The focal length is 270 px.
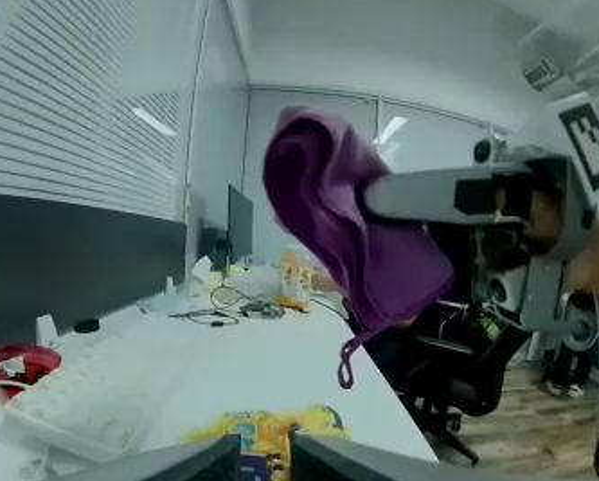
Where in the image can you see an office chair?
(484, 355)

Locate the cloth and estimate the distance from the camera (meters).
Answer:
[348, 226], 0.151 meters

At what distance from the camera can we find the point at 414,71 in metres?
2.615

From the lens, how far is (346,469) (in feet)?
0.211

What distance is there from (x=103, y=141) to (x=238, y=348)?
1.936 feet

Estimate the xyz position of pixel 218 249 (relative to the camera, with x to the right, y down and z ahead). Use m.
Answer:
(-0.341, 0.031, 1.124)

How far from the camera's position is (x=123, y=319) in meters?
0.530

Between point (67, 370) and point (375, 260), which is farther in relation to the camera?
point (67, 370)

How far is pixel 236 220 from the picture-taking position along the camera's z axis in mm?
1467

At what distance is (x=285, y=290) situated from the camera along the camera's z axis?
85.8 cm

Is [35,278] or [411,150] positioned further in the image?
[411,150]

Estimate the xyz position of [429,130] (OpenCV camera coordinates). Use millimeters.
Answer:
(1296, -1136, 2669)

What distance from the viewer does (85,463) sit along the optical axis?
0.446 ft

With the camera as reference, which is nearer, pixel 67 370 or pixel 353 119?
pixel 67 370

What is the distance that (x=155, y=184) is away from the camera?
2.827 feet

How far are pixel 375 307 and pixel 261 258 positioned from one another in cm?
246.6

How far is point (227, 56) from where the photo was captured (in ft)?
5.619

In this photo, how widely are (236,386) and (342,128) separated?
13.09 inches

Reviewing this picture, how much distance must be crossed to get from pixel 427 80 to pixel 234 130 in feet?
6.655
